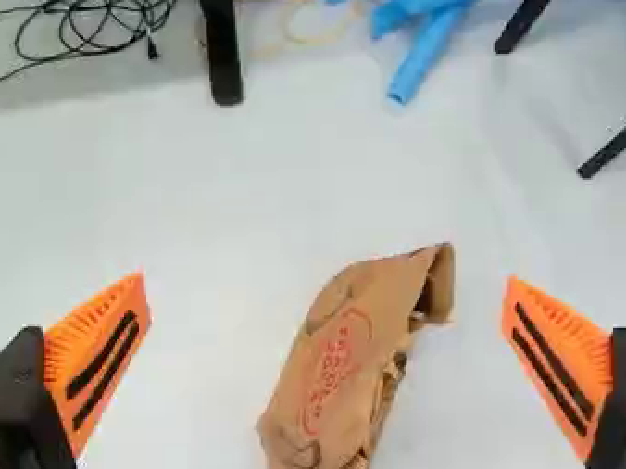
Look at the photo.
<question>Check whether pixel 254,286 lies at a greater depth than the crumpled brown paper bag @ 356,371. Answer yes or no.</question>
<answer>Yes</answer>
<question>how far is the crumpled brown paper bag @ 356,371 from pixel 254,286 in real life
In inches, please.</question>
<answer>Approx. 14.3 in</answer>
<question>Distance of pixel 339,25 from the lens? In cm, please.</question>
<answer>Approx. 105.8 cm</answer>
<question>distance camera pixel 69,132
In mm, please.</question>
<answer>Approx. 999 mm</answer>
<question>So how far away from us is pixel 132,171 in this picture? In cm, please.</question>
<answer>Approx. 96.4 cm</answer>
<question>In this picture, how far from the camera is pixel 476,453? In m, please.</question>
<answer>Approx. 0.788 m</answer>
